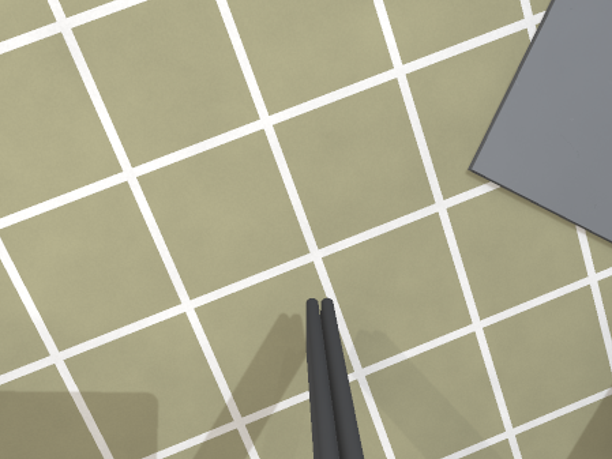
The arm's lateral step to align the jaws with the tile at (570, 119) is 3.8 inches right.
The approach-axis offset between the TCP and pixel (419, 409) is 0.4 inches.
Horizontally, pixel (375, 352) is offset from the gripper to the right.
